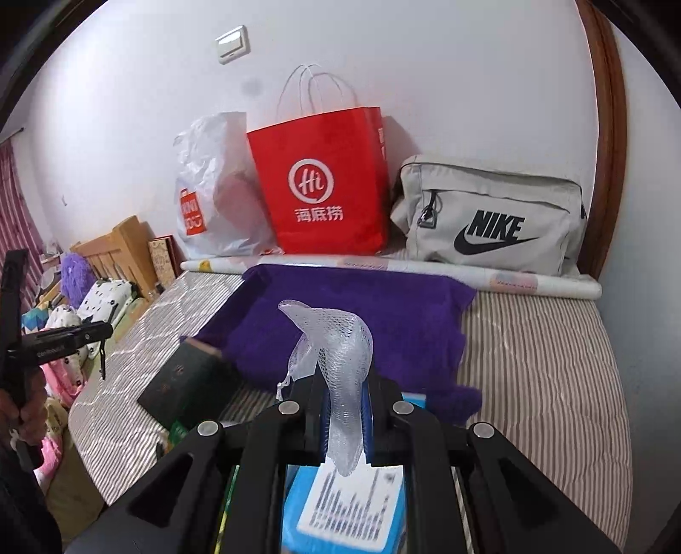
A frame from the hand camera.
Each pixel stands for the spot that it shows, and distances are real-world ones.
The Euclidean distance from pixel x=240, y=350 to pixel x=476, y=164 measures 456 mm.
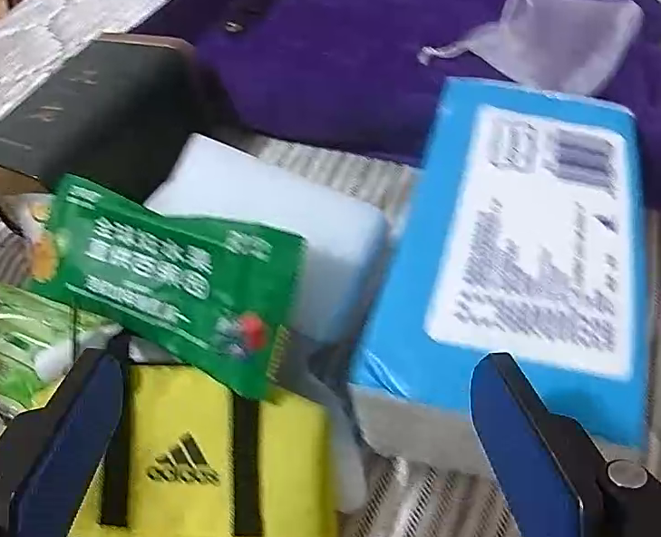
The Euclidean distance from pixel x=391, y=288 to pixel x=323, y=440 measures 54 mm.
